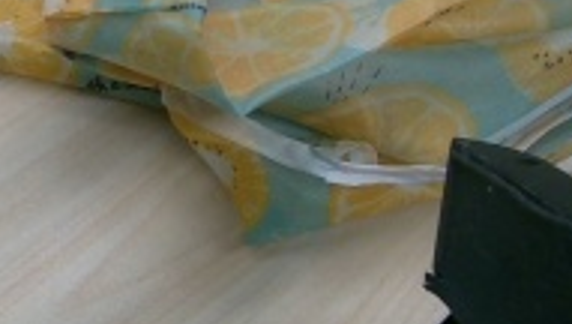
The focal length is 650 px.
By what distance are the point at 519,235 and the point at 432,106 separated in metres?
0.096

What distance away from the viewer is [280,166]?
0.166 m

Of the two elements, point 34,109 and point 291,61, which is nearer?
point 291,61

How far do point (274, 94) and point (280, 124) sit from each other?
3.0 cm

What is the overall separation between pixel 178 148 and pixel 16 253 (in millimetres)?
57

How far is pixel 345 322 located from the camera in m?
0.184

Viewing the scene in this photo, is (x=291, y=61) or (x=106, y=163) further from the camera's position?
(x=106, y=163)

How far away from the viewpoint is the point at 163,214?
7.36 inches

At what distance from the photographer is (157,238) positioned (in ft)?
0.602

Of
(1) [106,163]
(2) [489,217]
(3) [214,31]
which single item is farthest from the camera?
(1) [106,163]

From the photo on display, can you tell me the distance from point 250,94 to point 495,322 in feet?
0.234

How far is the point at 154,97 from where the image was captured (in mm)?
198

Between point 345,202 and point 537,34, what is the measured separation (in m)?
0.067

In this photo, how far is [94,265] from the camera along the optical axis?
0.576 ft

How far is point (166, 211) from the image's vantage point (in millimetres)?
188

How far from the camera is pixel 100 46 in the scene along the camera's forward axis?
0.487 feet

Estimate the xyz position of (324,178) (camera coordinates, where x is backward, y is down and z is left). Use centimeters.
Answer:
(-16.4, 0.4, -0.9)

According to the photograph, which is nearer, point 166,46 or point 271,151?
point 166,46

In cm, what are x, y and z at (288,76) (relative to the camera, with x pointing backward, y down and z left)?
(-14.7, -1.9, 0.0)

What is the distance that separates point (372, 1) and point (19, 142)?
0.110m

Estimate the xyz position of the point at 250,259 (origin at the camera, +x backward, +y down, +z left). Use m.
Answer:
(-0.187, 0.027, 0.011)

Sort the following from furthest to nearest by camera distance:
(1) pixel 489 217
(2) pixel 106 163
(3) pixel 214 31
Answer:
(2) pixel 106 163
(3) pixel 214 31
(1) pixel 489 217

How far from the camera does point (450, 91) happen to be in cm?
17.9
